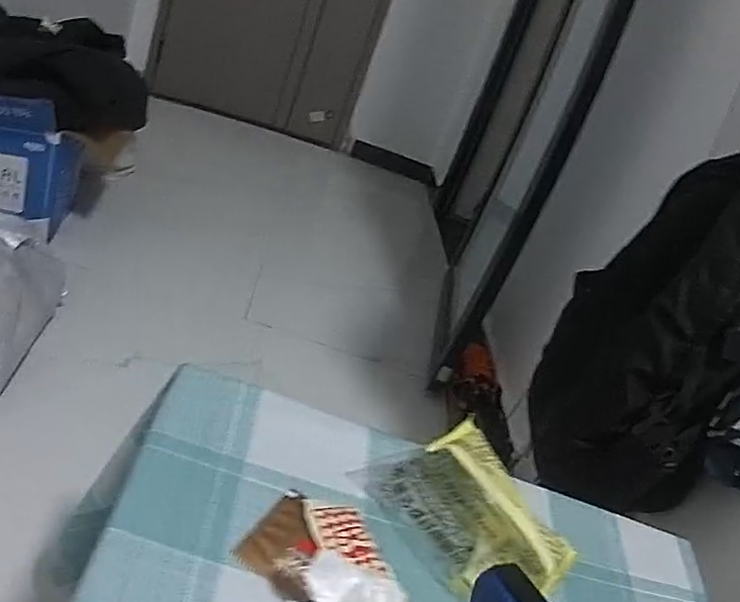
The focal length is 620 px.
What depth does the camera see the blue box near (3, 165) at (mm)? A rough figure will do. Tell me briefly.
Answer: Looks like 1016 mm.
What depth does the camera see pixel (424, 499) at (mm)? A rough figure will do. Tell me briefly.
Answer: Looks like 356 mm.
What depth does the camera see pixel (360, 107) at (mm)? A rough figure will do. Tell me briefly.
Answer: Looks like 2367 mm.
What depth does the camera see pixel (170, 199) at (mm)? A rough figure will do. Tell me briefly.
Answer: Looks like 1522 mm.
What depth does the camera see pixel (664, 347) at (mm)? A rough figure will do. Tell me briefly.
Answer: Looks like 550 mm.
